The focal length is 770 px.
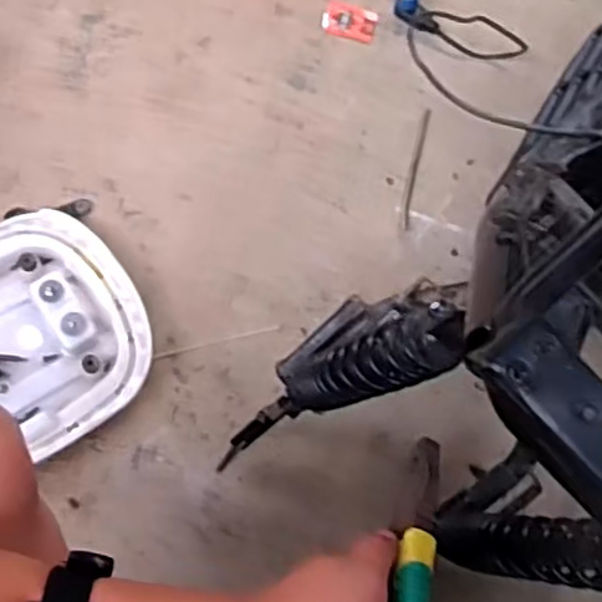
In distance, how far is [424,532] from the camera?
16.85 inches

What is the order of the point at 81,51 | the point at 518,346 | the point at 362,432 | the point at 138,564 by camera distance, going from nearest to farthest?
the point at 518,346 → the point at 138,564 → the point at 362,432 → the point at 81,51

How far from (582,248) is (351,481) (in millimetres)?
541

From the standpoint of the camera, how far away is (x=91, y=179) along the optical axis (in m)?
0.936

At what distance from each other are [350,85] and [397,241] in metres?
0.234

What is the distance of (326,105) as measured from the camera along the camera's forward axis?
1025 mm

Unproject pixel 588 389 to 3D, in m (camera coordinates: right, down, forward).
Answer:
(0.125, 0.040, 0.364)

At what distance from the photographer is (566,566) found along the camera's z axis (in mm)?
575

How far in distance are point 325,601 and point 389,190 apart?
0.703 meters

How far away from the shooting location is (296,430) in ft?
2.758

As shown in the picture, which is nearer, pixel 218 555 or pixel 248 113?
pixel 218 555

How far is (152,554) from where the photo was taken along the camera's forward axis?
78.2 cm

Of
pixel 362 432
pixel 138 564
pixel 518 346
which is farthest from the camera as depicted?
pixel 362 432

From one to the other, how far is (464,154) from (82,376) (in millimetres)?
565

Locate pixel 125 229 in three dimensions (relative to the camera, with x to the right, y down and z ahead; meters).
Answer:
(-0.217, -0.087, 0.919)

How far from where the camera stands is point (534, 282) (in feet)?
1.239

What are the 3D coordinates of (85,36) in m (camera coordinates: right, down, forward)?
(-0.291, -0.354, 1.005)

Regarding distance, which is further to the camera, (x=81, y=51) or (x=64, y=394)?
(x=81, y=51)

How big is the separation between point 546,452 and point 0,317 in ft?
2.123

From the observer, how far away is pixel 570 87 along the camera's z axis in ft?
2.991

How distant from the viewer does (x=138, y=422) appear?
32.73 inches

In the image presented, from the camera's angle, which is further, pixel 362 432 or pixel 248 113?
pixel 248 113

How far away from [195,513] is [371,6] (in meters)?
0.729
